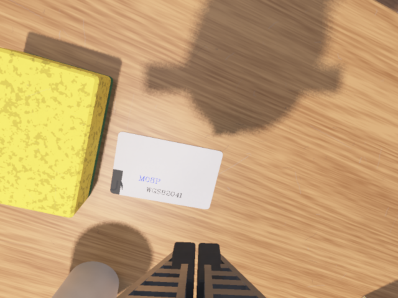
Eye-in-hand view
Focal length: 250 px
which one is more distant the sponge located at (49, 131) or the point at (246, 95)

the point at (246, 95)

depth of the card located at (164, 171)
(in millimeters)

211 mm

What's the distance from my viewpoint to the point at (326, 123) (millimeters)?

211 mm

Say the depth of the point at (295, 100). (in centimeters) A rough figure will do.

20 cm

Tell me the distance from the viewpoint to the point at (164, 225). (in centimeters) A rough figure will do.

22 cm

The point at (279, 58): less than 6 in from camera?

no

